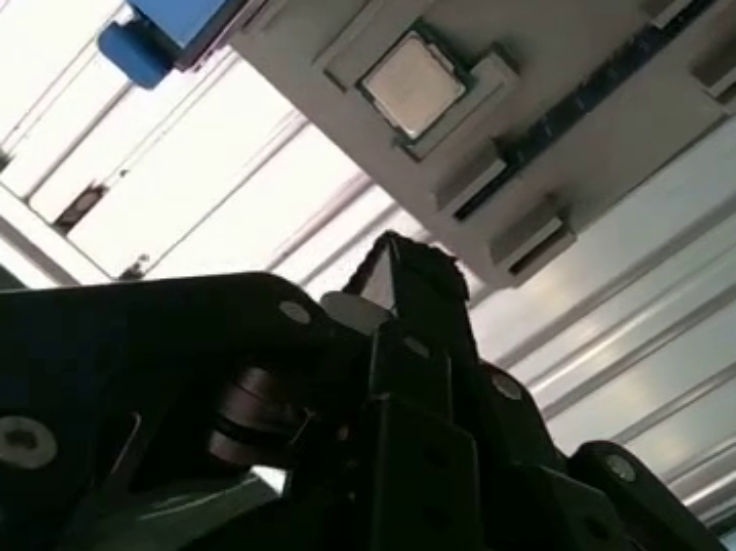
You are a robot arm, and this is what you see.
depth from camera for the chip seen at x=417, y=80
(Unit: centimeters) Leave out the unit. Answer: 33.7
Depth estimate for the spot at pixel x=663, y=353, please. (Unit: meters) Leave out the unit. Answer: 0.410
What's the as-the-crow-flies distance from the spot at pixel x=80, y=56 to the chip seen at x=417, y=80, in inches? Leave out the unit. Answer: 5.7
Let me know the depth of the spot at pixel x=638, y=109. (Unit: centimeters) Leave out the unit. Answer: 34.9
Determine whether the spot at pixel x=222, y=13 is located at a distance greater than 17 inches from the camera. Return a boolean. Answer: false
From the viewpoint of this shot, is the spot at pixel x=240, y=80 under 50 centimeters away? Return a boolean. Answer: true
